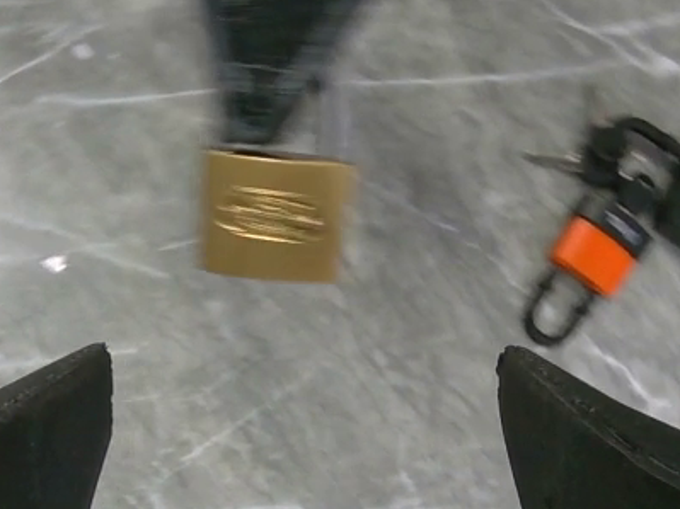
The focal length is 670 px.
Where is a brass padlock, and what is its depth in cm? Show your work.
Position in the image: (275, 215)
Edges: (202, 210), (345, 223)
Size in pixels = sqrt((345 - 202)^2 + (223 - 210)^2) = 144 px
Physical size ≈ 3.6 cm
Depth = focal length * physical size / size in pixels = 670 * 3.6 / 144 = 16.8 cm
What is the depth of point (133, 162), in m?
0.336
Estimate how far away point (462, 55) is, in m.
0.373
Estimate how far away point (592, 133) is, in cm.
38.1
